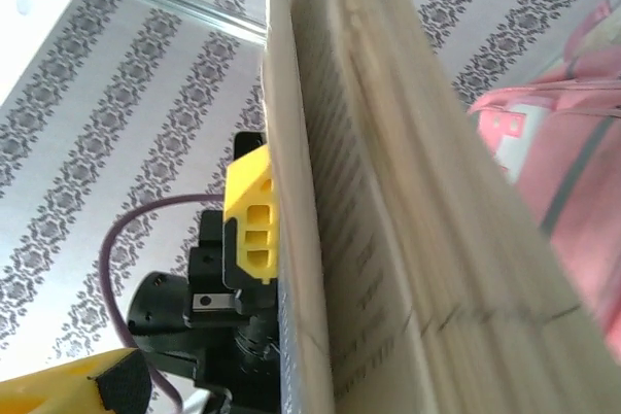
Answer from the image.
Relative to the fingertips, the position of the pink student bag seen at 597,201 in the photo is higher.
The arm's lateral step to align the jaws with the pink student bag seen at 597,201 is 19.4cm to the right.
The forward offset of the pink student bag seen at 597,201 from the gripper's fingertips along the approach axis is 19.6cm.
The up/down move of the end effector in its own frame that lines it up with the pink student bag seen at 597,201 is 4.4cm down.
